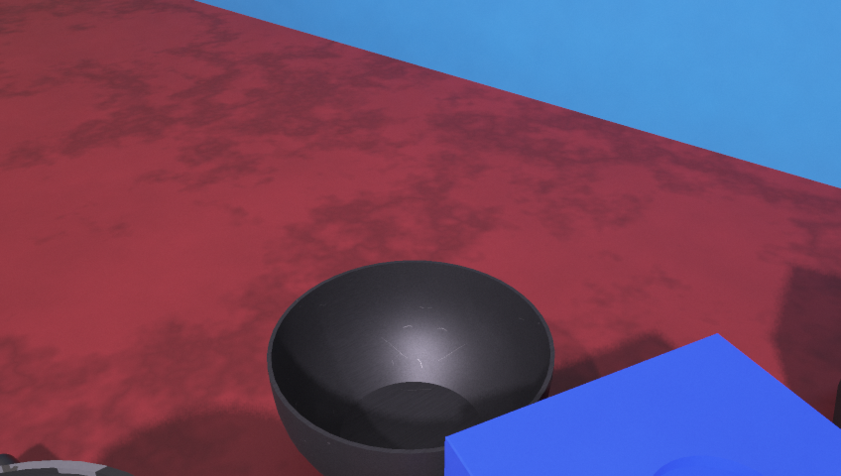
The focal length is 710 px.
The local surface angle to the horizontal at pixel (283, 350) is 85 degrees.
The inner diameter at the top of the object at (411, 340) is 97 mm.
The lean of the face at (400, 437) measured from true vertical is 90 degrees.
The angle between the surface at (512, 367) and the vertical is 28 degrees.
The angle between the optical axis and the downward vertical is 57 degrees.
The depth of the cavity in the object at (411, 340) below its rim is 47 mm.
